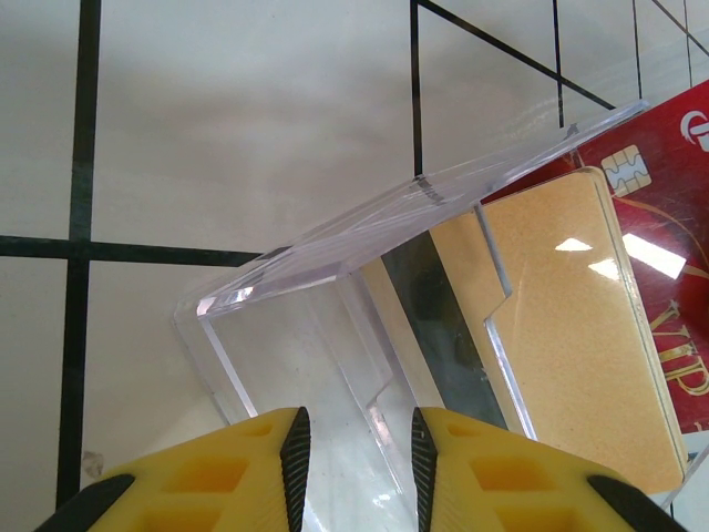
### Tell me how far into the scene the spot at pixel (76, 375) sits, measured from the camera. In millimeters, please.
Roughly 89 mm

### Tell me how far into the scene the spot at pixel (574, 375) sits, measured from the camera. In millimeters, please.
Roughly 101 mm

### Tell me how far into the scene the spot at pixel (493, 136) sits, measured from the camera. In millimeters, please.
Roughly 180 mm

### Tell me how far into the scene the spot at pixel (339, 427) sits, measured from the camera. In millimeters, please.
Roughly 124 mm

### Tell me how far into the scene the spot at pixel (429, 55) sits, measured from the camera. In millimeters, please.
Roughly 161 mm

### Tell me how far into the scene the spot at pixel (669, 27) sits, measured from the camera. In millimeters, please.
Roughly 318 mm

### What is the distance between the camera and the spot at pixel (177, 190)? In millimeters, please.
Roughly 104 mm

